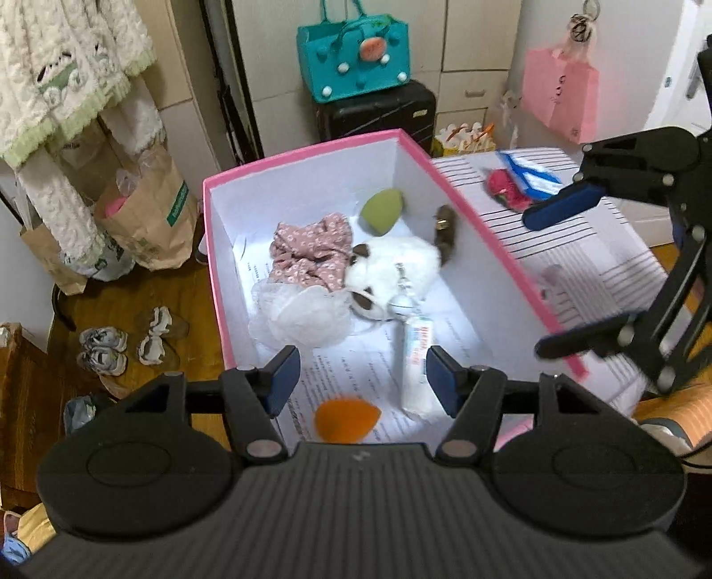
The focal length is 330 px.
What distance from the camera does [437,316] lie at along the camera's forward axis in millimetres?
312

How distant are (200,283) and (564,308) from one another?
113.8cm

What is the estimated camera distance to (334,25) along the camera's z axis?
2.414ft

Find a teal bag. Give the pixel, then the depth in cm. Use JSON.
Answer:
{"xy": [353, 58], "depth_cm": 74.0}

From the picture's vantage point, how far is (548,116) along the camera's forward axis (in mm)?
909

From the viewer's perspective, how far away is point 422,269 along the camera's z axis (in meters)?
0.28

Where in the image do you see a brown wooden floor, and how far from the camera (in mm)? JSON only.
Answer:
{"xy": [133, 307], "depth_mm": 1059}

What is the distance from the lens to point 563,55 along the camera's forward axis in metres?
0.76

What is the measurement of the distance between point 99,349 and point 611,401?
1.35 m

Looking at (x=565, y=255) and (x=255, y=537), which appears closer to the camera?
(x=255, y=537)

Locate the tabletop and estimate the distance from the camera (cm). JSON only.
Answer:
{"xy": [578, 249], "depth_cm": 36.6}

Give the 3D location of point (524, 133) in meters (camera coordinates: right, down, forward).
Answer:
(0.666, -0.568, 1.128)

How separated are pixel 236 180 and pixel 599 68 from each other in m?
1.08

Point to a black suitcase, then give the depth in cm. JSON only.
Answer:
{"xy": [378, 116], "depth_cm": 86.3}

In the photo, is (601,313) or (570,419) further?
(601,313)

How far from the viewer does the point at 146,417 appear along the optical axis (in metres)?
0.06

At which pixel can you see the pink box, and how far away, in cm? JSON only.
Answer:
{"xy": [311, 153], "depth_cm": 30.2}

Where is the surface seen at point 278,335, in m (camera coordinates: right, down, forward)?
(-0.063, 0.047, 0.254)

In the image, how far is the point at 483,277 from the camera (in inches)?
10.32

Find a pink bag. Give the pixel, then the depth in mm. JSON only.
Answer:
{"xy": [558, 95], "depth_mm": 833}

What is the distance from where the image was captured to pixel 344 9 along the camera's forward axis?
748 mm

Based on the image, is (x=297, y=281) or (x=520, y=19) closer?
(x=297, y=281)

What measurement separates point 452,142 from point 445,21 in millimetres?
520
